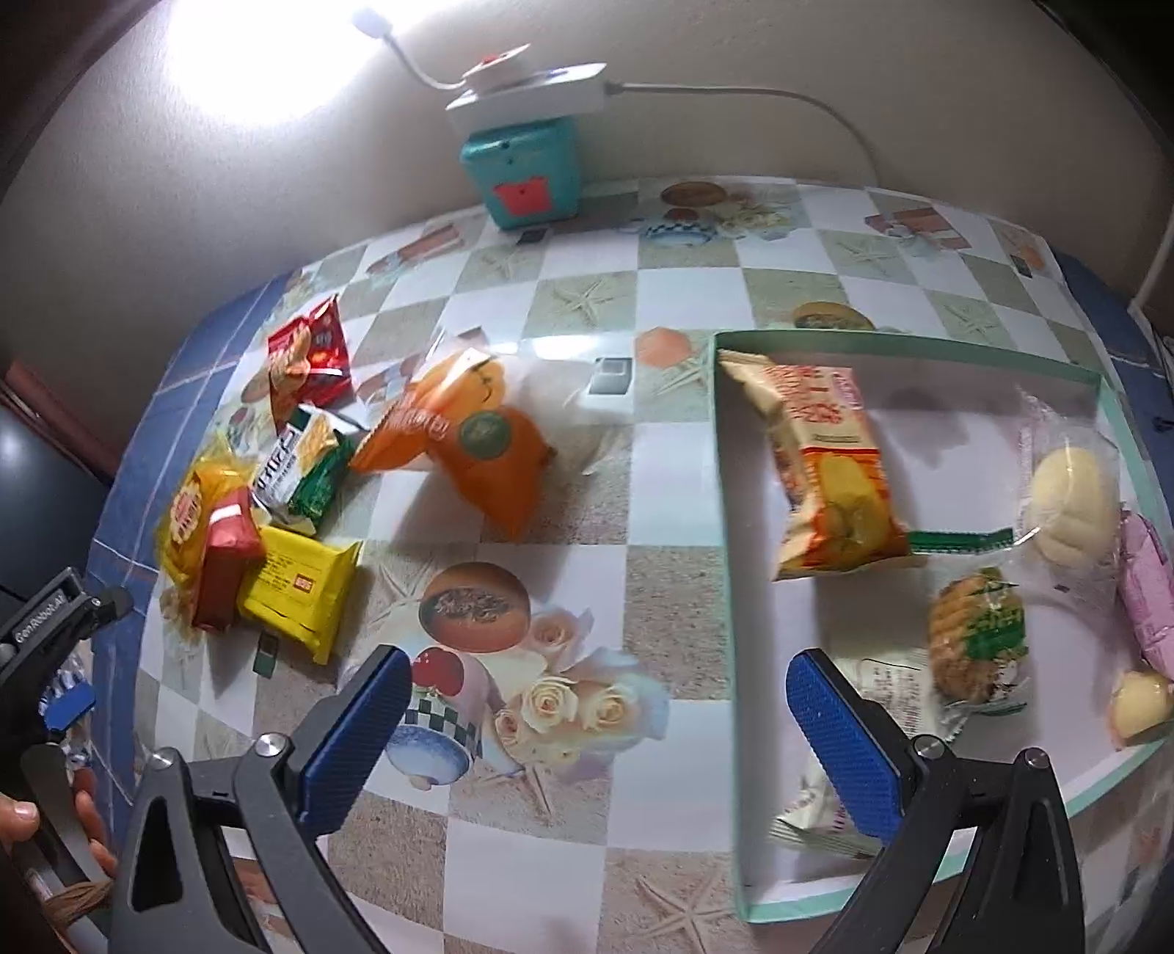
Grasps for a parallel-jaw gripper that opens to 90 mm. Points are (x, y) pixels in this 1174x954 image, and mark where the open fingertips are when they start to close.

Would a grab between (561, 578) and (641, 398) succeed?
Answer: No

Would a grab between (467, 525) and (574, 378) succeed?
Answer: Yes

